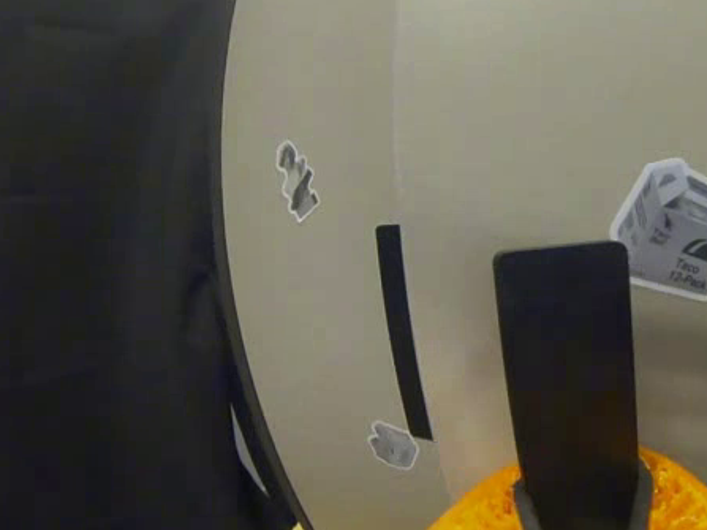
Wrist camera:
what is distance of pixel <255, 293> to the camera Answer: 43.7 centimetres
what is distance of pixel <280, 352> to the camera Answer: 43.3 centimetres
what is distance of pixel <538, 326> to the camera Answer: 10.6 centimetres
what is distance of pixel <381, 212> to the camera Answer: 33.0 centimetres
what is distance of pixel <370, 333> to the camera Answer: 35.7 centimetres
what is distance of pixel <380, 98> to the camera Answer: 32.1 centimetres
